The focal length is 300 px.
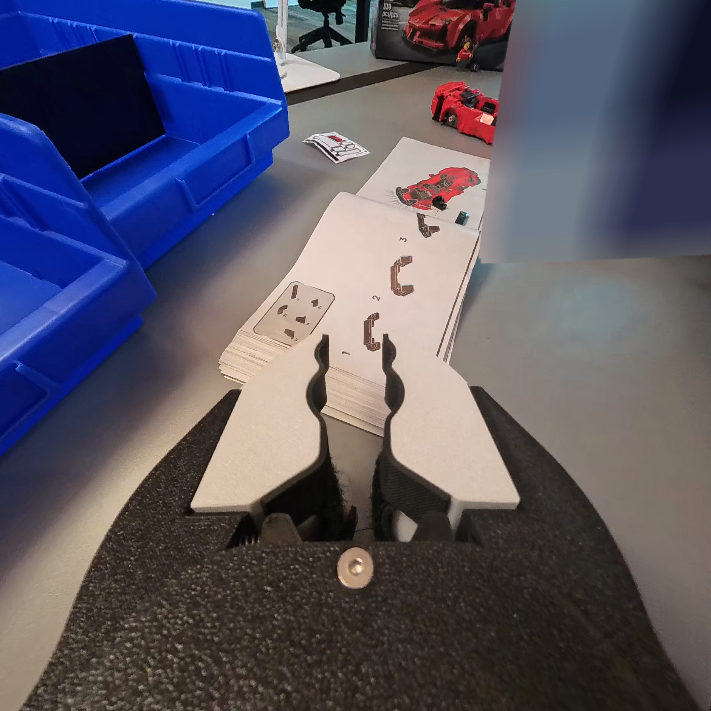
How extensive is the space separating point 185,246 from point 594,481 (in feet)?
1.033

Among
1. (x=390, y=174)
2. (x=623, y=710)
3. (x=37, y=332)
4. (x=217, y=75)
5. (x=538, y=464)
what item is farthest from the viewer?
(x=390, y=174)

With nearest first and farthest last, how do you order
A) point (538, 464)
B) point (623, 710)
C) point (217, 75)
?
point (623, 710) < point (538, 464) < point (217, 75)

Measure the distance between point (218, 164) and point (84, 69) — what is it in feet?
0.506

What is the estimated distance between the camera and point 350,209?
0.250m

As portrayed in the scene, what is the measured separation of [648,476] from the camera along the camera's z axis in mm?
164

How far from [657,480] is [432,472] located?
0.177 m

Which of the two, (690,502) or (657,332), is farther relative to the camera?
(657,332)

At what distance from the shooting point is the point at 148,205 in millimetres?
184

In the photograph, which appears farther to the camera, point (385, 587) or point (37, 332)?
point (37, 332)

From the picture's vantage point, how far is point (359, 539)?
0.139 m

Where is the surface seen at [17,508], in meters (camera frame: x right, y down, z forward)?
(-0.152, 0.069, 0.137)

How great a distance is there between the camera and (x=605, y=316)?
23.0cm

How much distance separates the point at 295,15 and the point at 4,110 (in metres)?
5.035

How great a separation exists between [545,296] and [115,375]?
0.985 feet

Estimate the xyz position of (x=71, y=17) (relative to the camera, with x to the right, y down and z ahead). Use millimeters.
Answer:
(-261, -310, 280)

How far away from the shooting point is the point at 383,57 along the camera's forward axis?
1.876 feet

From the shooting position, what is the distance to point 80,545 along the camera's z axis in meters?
0.132

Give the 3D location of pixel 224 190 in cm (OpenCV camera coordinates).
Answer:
(-10.7, -13.5, 25.0)

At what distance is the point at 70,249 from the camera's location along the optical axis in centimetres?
15.5

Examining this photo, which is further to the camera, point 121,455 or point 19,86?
point 19,86

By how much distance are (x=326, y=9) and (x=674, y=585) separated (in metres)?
3.596

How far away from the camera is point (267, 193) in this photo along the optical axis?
29.4 centimetres
